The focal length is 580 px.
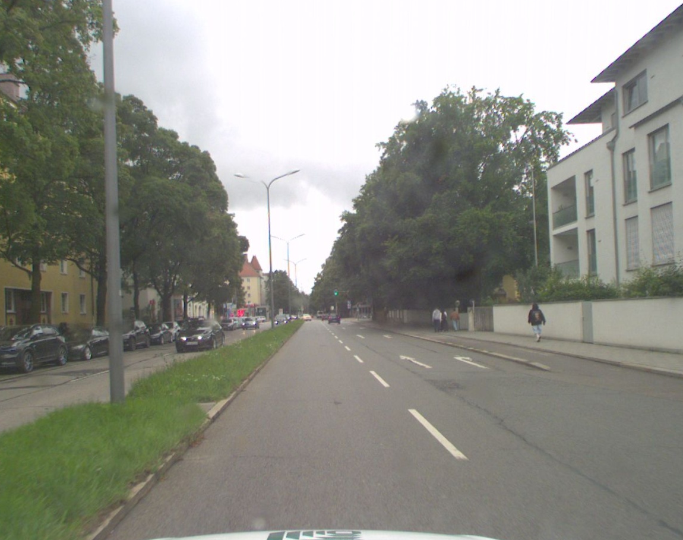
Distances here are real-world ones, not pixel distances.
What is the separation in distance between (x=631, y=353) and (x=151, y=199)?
2325 cm

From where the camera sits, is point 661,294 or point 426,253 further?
point 426,253

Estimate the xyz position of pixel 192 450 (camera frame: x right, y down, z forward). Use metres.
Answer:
(-1.71, 2.02, 6.33)

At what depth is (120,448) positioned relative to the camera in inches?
194

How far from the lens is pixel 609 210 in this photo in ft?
91.4

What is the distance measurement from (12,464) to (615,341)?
20324 mm

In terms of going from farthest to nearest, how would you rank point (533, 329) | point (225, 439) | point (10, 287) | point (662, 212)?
1. point (10, 287)
2. point (533, 329)
3. point (662, 212)
4. point (225, 439)

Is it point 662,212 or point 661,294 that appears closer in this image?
point 661,294

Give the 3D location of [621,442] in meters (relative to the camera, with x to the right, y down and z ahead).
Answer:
(3.23, 1.98, 6.77)

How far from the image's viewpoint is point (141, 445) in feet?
17.1

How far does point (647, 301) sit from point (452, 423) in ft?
44.4

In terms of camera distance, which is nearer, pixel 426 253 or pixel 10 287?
pixel 10 287

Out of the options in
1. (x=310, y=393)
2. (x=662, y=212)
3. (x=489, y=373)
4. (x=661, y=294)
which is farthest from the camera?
(x=662, y=212)

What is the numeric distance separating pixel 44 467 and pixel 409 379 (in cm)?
983

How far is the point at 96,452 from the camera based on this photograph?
4.91m

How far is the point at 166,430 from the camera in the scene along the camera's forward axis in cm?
595

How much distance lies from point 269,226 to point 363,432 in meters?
29.7

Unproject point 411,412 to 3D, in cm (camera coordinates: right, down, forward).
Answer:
(105, 214, 866)

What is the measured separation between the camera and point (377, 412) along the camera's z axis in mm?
8666

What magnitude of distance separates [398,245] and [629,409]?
34730mm

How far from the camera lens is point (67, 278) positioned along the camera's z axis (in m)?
44.8

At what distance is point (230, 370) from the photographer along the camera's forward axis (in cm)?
1171

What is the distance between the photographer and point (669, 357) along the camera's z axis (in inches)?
632
